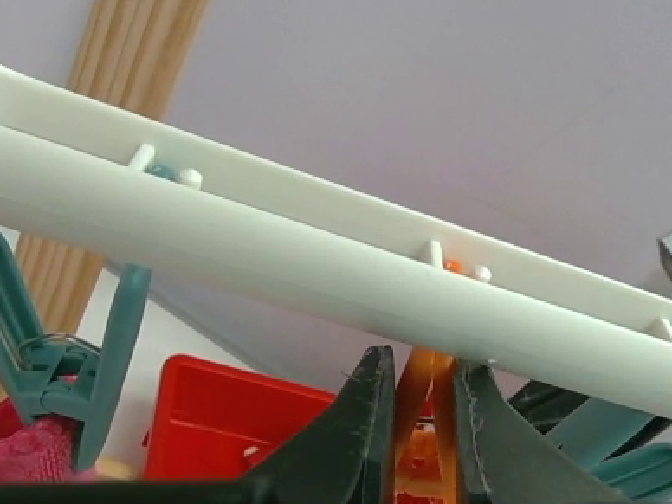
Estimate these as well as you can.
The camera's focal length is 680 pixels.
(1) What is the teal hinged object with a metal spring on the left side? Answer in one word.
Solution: Clothespin
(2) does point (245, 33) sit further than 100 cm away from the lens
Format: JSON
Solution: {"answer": false}
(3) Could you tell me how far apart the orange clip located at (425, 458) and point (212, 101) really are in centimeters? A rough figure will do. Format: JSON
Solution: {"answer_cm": 65}
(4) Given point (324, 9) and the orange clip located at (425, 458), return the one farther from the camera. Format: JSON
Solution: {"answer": "point (324, 9)"}
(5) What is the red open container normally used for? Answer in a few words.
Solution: Holding or storing small items
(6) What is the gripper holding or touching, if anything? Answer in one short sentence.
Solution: The gripper's dark fingers are closed on an orange clothespin.
